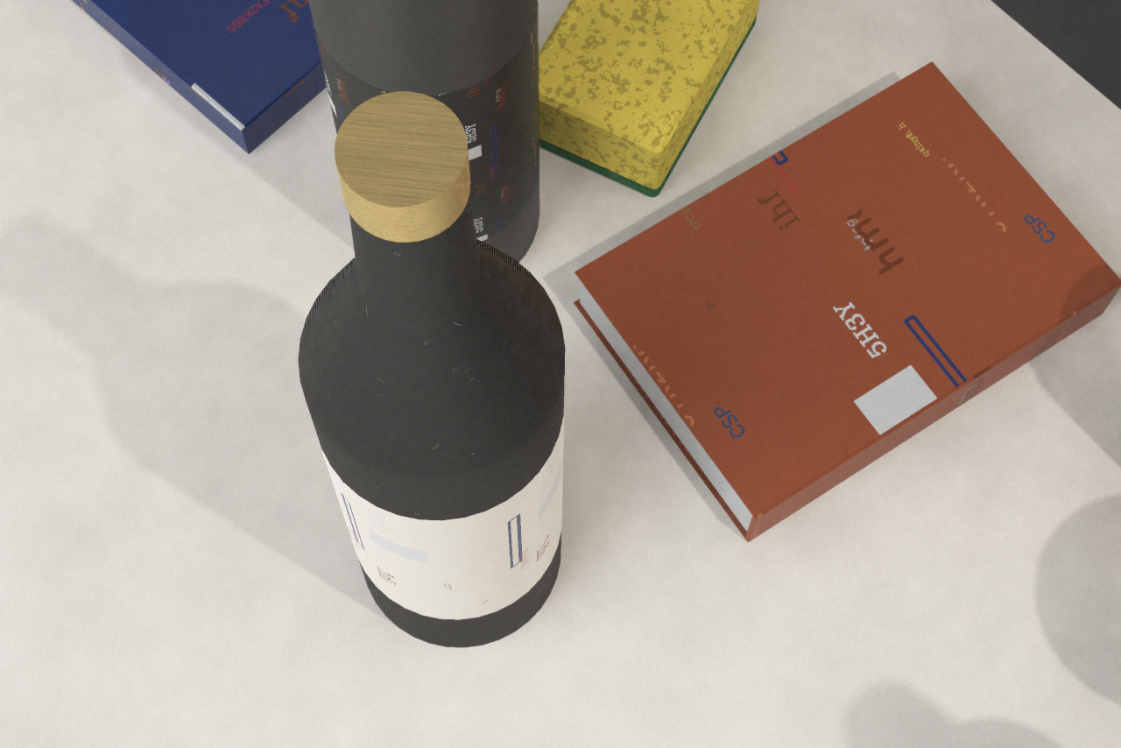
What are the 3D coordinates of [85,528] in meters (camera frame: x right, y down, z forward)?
(-0.182, 0.059, 0.682)

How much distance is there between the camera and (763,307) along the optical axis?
2.257ft

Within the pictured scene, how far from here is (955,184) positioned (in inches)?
27.94

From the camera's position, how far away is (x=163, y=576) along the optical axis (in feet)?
2.21

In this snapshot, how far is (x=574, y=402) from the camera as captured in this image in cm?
70.3

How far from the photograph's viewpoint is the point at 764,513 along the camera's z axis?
65.6 cm

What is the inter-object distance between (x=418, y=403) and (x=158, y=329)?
272mm

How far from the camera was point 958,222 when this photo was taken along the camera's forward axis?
703mm

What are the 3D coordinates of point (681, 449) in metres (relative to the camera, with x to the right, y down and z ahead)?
(0.047, 0.029, 0.694)

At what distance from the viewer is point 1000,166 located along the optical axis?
0.71 m

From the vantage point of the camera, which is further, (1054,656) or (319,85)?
(319,85)

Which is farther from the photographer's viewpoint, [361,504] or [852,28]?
[852,28]

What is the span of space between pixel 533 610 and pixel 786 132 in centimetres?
23.4

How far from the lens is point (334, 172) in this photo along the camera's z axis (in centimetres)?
74.3

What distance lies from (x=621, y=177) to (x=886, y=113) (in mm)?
111

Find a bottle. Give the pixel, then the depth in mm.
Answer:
(436, 387), 469 mm

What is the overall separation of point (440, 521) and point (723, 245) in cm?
21.9

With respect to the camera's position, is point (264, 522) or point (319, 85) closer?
point (264, 522)
